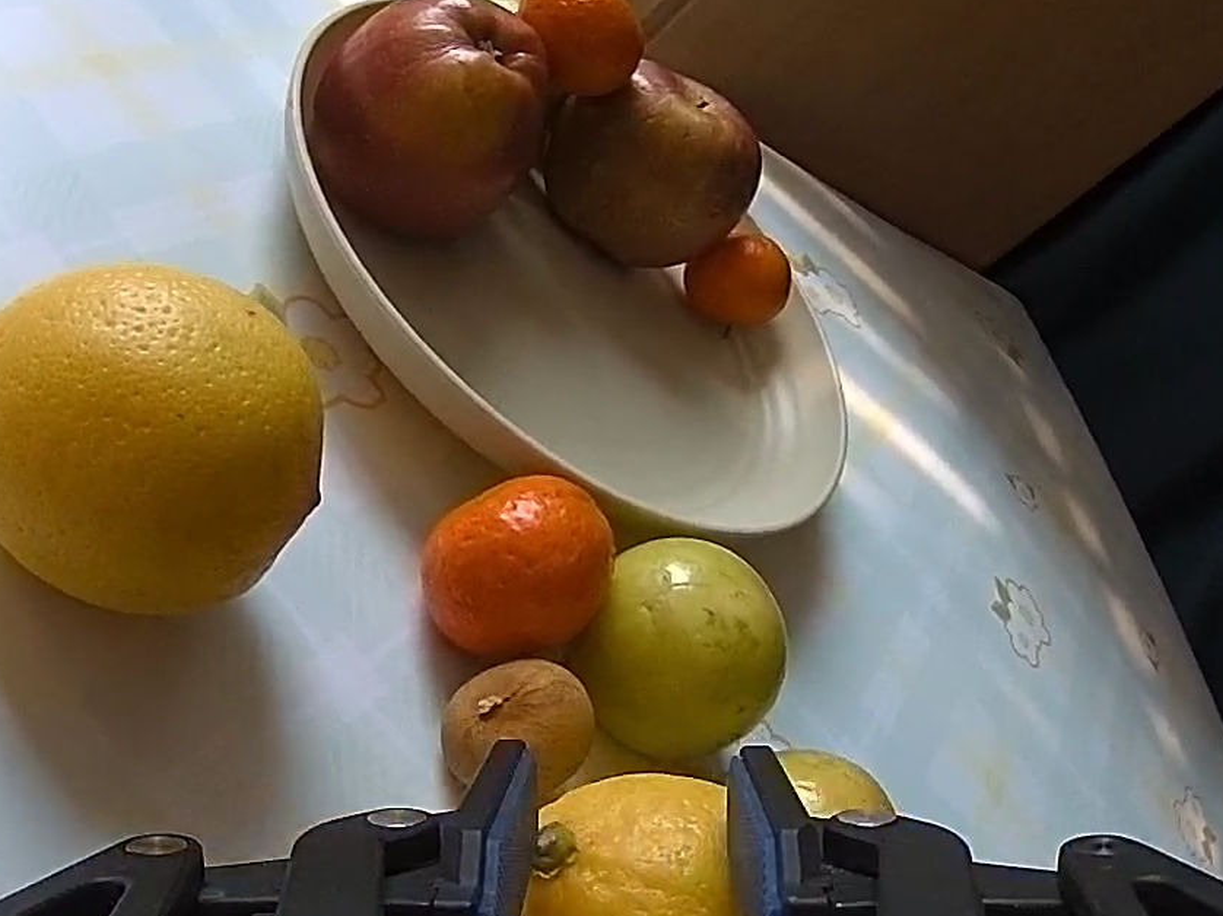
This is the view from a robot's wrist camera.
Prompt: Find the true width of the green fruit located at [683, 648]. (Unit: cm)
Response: That'd be about 4.3 centimetres.

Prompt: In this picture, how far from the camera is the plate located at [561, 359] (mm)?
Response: Close to 296 millimetres.

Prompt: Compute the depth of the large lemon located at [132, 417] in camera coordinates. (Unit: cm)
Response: I'd estimate 14.0 centimetres.

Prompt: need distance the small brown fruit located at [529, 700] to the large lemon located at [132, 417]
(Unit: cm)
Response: They're about 9.0 centimetres apart.

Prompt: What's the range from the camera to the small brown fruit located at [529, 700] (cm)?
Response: 19.8 centimetres from the camera.

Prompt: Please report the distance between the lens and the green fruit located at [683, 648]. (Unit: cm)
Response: I'd estimate 22.1 centimetres.

